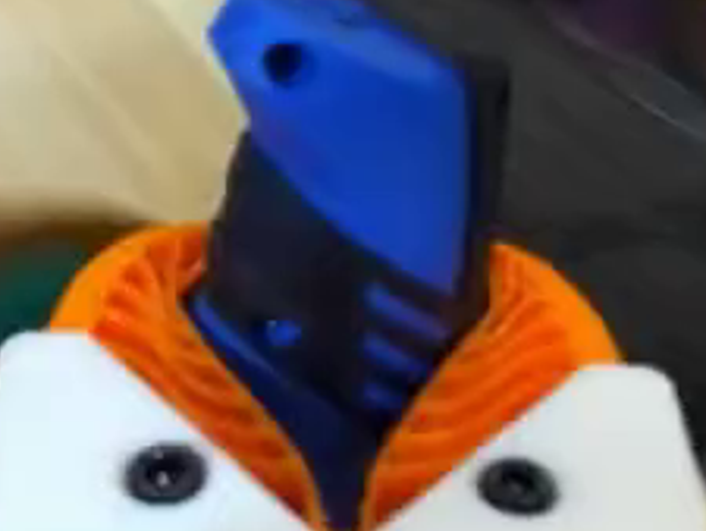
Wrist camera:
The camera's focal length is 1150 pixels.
### Measured from the camera, is the screwdriver at (349,230) farther than pixel (600,158)?
No.

### Compared with pixel (305,322), is pixel (619,215) closer to the camera?
No.

### Is pixel (387,262) located more distant from the camera compared to pixel (572,268)?
No.

### Need depth of pixel (443,155) from the camera. Round it.
6 inches.

### Depth reading at pixel (434,227)? Round it.
6 inches.

